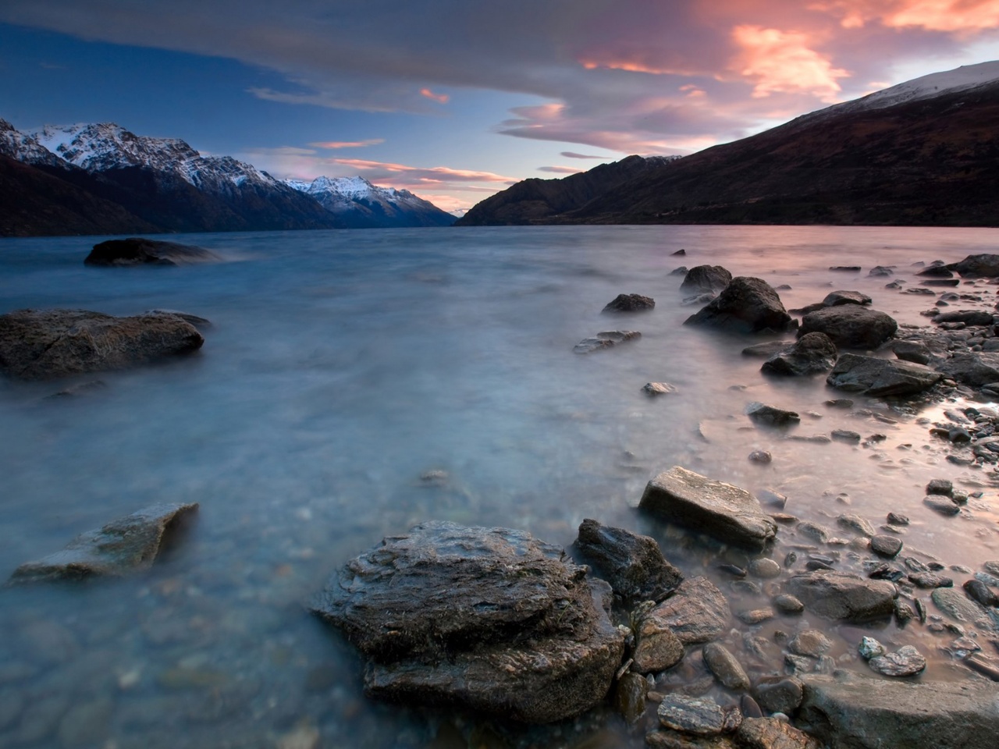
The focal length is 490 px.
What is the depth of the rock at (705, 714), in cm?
201.2
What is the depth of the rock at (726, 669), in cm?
225.2
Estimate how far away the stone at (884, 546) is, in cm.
295.7
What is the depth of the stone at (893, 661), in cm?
221.5
